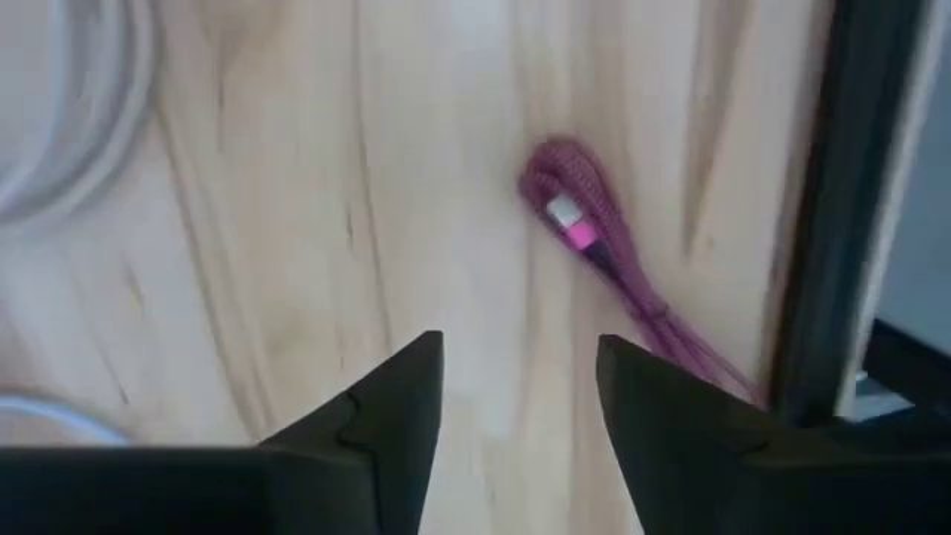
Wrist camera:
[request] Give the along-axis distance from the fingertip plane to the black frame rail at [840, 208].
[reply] Still 0.093 m.
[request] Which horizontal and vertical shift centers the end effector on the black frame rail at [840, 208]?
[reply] About 0.135 m right and 0.011 m up.
